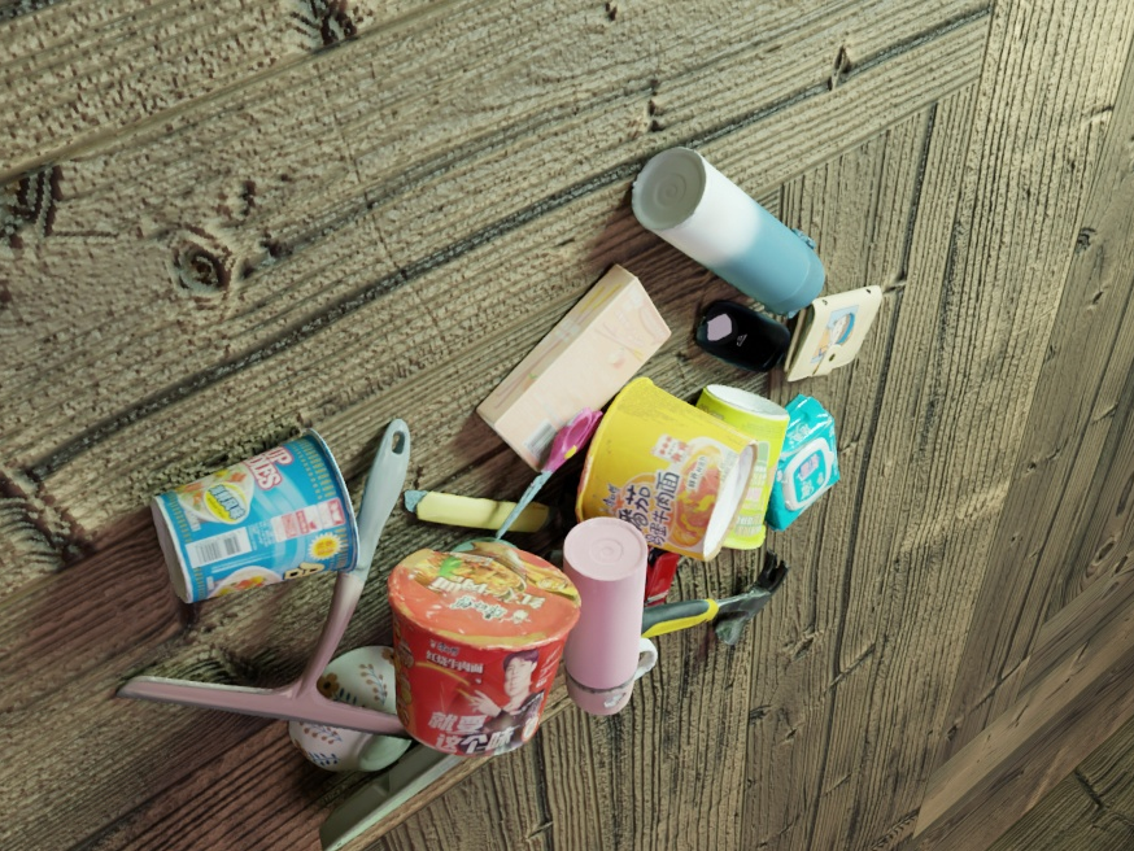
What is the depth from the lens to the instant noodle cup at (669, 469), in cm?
97.7
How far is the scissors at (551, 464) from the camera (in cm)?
94.0
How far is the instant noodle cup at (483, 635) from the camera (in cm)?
85.8
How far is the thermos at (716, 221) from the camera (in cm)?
93.5
